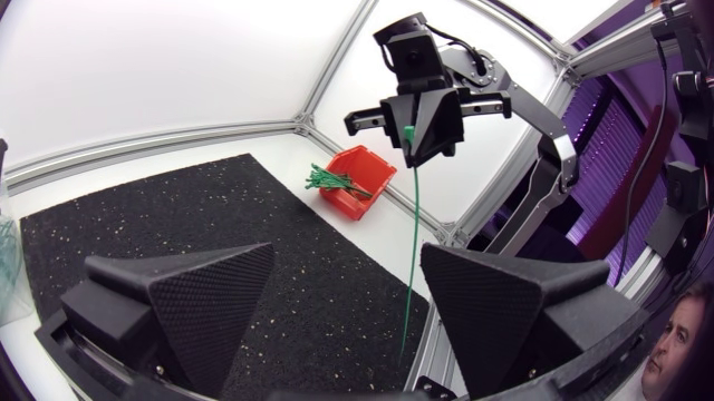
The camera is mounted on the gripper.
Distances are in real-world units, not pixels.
How long would a straight line from the spot at (298, 374) to the spot at (550, 287) be?
34.5 cm.

Could you figure out which of the spot at (289, 20) and the spot at (462, 103) is farther away?
The spot at (289, 20).

How far is it from the spot at (145, 105) over to the spot at (462, 103)?
57.4 cm.

The spot at (445, 208) or the spot at (298, 374), farther from camera?
The spot at (445, 208).

hey which is further back, the spot at (550, 287) or the spot at (301, 323)
The spot at (301, 323).

How far does the camera sit from the spot at (145, 105)?
39.6 cm.

Calculate the distance from the spot at (301, 323) to the spot at (445, 208).
66.5 cm.

